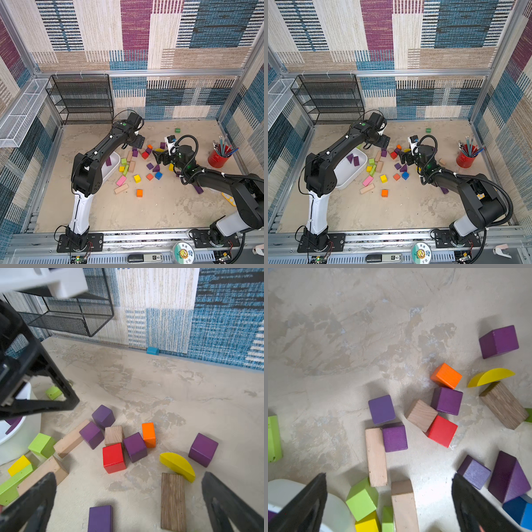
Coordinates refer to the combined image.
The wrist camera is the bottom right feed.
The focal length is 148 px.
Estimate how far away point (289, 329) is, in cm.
21.4
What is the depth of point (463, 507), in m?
0.082
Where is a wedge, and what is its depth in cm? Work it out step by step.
Pixel: (508, 476)
Endpoints: (489, 483), (521, 467)
Span in the image = sqrt((521 - 489)^2 + (483 - 467)^2) = 36 px
Physical span: about 4.6 cm
Distance from the camera = focal length * physical span / span in the image = 148 * 4.6 / 36 = 18.9 cm
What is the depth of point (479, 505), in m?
0.068
